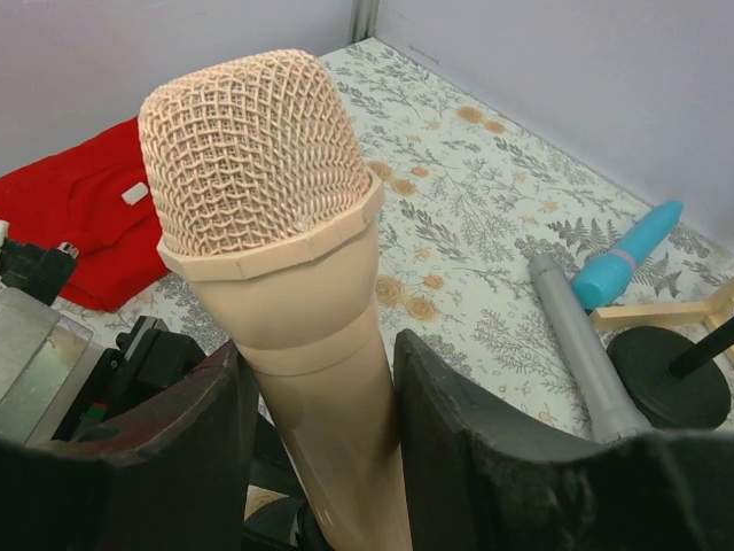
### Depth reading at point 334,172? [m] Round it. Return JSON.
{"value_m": 0.09}

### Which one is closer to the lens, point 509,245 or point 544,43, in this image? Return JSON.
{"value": "point 509,245"}

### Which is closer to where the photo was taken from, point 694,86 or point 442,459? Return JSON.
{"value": "point 442,459"}

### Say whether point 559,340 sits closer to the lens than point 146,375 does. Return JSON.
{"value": false}

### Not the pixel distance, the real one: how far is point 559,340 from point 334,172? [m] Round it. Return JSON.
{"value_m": 0.46}

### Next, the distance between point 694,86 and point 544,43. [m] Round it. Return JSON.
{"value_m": 0.19}

